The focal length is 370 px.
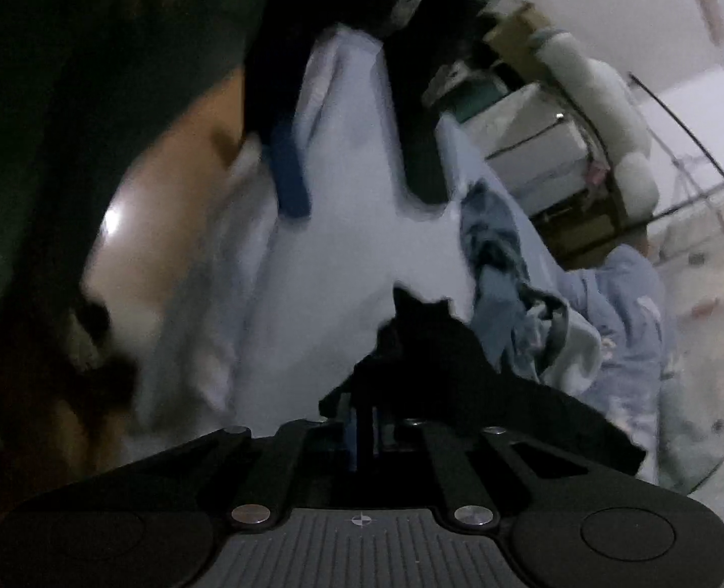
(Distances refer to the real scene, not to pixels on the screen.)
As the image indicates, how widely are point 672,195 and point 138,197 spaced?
78.74 inches

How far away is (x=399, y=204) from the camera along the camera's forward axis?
0.361m

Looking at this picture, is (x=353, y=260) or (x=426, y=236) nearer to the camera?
(x=353, y=260)

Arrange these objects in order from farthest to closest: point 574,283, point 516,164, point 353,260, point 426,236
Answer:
point 516,164 > point 574,283 > point 426,236 > point 353,260

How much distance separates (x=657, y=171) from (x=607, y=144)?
0.223 meters

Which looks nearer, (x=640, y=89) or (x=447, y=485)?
(x=447, y=485)

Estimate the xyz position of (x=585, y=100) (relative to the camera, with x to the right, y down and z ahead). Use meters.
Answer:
(0.781, -0.690, 1.040)

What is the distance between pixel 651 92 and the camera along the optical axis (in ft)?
4.768

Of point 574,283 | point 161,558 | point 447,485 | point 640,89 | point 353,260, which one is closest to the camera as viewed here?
point 161,558

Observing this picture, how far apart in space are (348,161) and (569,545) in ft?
1.112

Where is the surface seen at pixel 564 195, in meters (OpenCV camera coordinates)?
(0.743, -0.371, 1.229)

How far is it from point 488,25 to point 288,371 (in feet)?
5.838

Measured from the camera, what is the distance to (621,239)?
132.0 centimetres

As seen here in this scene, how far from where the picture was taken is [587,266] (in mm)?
1453

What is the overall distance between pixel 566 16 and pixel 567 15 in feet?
0.037

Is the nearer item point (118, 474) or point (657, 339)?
point (118, 474)

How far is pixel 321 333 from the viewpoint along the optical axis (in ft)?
0.790

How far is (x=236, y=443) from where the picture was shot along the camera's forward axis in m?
0.077

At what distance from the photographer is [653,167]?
1.007 m

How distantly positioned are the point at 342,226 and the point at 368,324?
0.269 feet

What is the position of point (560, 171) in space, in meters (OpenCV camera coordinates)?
(0.686, -0.433, 1.148)

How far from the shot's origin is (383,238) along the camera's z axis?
322 mm

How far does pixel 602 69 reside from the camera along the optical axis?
0.961m
